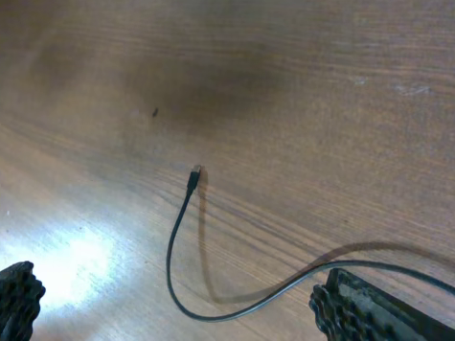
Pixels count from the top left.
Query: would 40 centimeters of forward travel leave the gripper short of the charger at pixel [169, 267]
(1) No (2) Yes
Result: (1)
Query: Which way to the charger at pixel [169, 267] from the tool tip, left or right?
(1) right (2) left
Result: (2)
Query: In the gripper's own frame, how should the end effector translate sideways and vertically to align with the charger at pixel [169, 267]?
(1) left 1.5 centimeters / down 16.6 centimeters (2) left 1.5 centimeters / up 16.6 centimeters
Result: (1)
